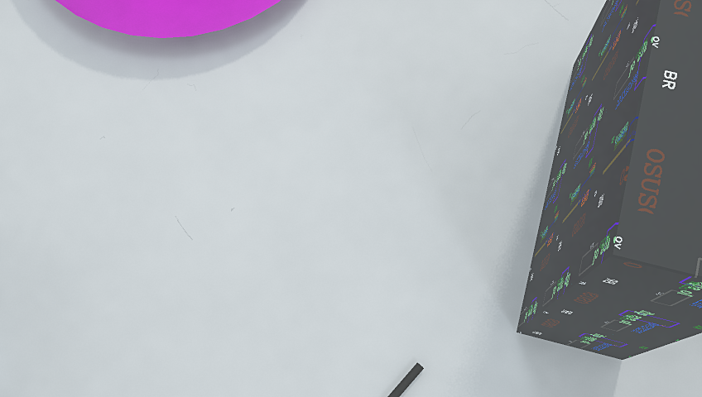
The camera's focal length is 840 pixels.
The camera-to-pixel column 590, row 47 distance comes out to 467 millimeters.
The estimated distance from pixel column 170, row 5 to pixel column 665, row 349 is 367 millimeters.
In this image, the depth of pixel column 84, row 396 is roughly 482 millimeters.
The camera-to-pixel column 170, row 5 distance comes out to 538 millimeters.
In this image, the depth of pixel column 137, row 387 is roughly 483 millimeters.
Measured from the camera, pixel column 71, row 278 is 502 millimeters away.
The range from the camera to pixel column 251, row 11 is 526 millimeters.
